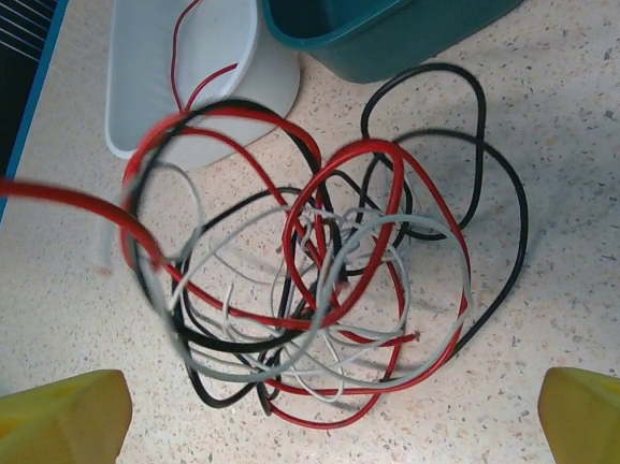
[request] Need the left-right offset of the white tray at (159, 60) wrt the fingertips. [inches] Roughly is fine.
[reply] Maybe 6 inches left.
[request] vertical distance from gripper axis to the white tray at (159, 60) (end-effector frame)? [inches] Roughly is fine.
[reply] A correction of 2 inches up.
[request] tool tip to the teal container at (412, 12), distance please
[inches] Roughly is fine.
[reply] Roughly 7 inches.
